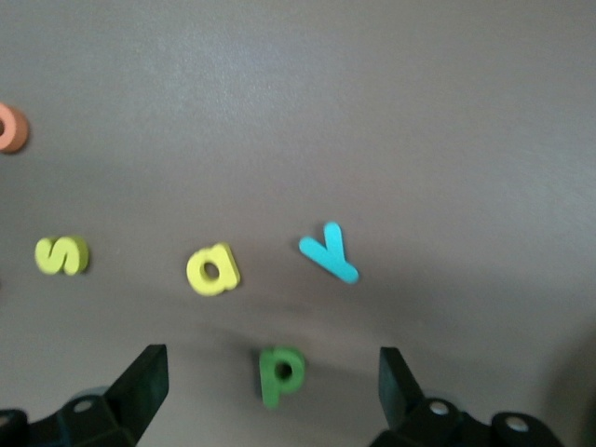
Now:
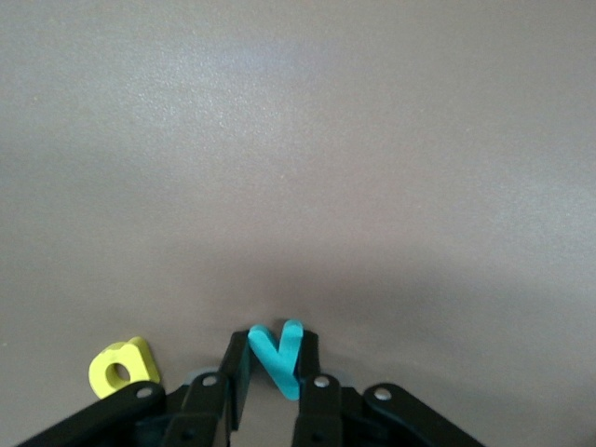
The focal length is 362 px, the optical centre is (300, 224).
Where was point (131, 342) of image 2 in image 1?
[219, 245]
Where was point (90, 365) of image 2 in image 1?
[188, 263]
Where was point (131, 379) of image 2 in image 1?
[219, 274]
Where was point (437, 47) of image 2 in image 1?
out of view
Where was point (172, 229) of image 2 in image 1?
[248, 157]
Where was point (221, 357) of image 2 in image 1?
[287, 258]
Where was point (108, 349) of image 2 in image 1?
[201, 250]
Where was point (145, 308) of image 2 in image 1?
[227, 220]
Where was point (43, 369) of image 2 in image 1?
[150, 270]
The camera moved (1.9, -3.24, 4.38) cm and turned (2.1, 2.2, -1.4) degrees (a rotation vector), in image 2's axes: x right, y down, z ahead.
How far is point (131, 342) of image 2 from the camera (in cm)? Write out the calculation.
Same point in image 1: (219, 245)
Lens distortion: small
Corrected for the turn = (219, 245) rotated by (-2.1, -2.2, 1.4) degrees = (203, 256)
Disparity in y = 256 - 342 = -86 px
Pixels from centre = 256 - 224 = 32 px
Depth = (focal length * move down - pixels from centre * move ahead) / disparity = (362 * (-3.24) - 32 * 4.38) / (-86) = (-1172.88 - 140.16) / (-86) = -1313.04 / (-86) = 15.3 cm
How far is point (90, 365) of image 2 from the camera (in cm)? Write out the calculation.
Same point in image 1: (188, 263)
Lens distortion: small
Corrected for the turn = (188, 263) rotated by (-2.1, -2.2, 1.4) degrees = (171, 274)
Disparity in y = 274 - 365 = -91 px
Pixels from centre = 274 - 224 = 50 px
Depth = (focal length * move down - pixels from centre * move ahead) / disparity = (362 * (-3.24) - 50 * 4.38) / (-91) = (-1172.88 - 219) / (-91) = -1391.88 / (-91) = 15.3 cm
